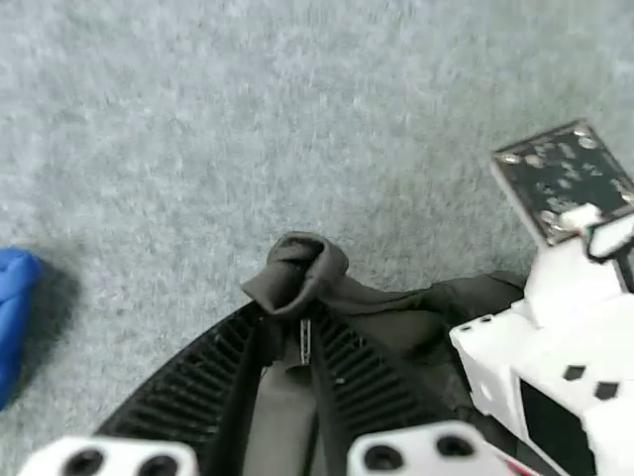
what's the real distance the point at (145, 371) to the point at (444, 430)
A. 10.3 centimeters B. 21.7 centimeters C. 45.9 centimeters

B

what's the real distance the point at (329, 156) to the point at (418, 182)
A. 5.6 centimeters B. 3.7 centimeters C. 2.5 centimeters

A

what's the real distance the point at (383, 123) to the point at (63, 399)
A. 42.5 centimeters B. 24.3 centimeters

B

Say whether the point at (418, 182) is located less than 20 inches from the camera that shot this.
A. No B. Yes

B

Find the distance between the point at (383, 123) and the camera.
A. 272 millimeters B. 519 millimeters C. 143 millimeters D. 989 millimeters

A

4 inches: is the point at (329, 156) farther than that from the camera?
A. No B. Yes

B

